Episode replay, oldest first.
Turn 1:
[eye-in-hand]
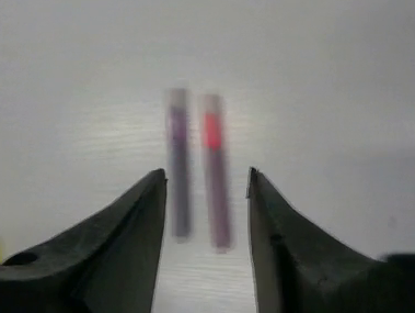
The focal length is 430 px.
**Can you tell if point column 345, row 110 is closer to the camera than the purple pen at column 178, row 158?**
yes

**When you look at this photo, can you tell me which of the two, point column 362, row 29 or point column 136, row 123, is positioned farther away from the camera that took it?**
point column 136, row 123

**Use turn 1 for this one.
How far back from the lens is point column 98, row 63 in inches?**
14.8 in

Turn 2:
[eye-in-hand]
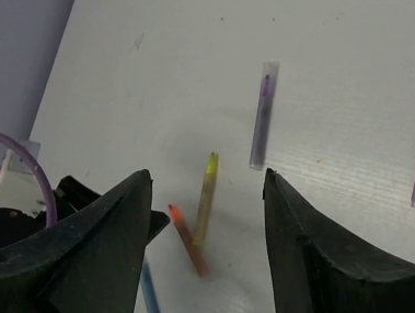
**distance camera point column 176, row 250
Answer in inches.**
20.4 in

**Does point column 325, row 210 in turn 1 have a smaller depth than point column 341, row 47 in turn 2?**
yes

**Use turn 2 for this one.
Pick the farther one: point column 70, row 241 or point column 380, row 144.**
point column 380, row 144

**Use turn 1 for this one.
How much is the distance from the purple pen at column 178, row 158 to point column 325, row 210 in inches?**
4.8 in

